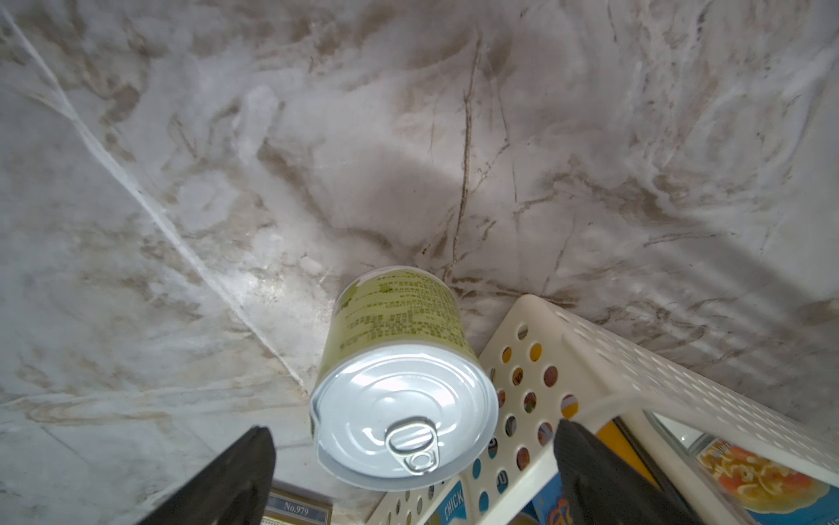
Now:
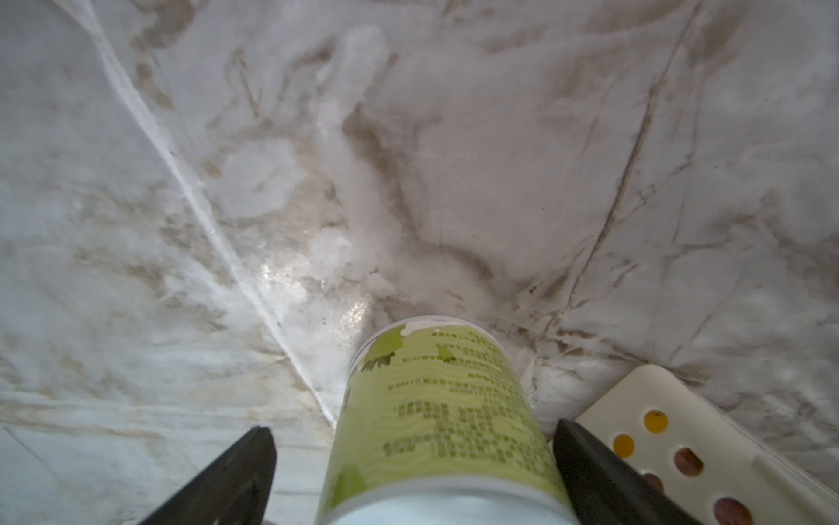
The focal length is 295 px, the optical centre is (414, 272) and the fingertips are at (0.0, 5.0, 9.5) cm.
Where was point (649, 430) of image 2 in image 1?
[519, 339]
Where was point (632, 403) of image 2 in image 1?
[513, 324]
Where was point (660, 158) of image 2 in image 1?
[486, 143]
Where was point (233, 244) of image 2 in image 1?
[196, 251]
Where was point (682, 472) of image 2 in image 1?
[532, 360]
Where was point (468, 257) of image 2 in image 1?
[370, 234]
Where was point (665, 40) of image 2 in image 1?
[464, 65]
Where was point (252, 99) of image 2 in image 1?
[190, 146]
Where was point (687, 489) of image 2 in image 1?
[533, 368]
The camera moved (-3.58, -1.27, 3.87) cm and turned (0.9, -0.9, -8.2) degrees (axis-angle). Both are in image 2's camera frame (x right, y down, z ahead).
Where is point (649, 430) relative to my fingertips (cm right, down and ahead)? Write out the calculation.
In image 1: (519, 339)
Lens distortion: small
Corrected for the turn = (519, 339) rotated by (-0.9, 0.9, 8.2) degrees = (514, 359)
Disparity in x = 514 − 649 = -135 px
Pixels from centre = 514 − 414 = 100 px
Depth = (focal length × move right − pixels from centre × move ahead) ÷ disparity = (295 × (-3.58) − 100 × 3.87) ÷ (-135) = (-1056.1 − 387) ÷ (-135) = -1443.1 ÷ (-135) = 10.7 cm
Right of the camera ≈ 8.6 cm
Down from the camera ≈ 5.3 cm
From the fingertips = (right, down, depth) − fingertips = (8.6, 5.3, 10.7) − (0.0, 5.0, 9.5) = (8.6, 0.3, 1.2) cm
If I closed now, would that point be between the fingertips? no
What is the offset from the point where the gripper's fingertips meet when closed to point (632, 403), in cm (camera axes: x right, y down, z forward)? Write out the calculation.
In image 1: (513, 324)
Lens distortion: small
Corrected for the turn = (513, 324) rotated by (-0.9, 0.9, 8.2) degrees = (510, 343)
Disparity in x = 510 − 632 = -122 px
Pixels from centre = 510 − 414 = 96 px
Depth = (focal length × move right − pixels from centre × move ahead) ÷ disparity = (295 × (-3.58) − 96 × 3.87) ÷ (-122) = (-1056.1 − 371.52) ÷ (-122) = -1427.62 ÷ (-122) = 11.7 cm
Right of the camera ≈ 8.7 cm
Down from the camera ≈ 4.8 cm
From the fingertips = (right, down, depth) − fingertips = (8.7, 4.8, 11.7) − (0.0, 5.0, 9.5) = (8.7, -0.2, 2.2) cm
If I closed now, would that point be between the fingertips? no
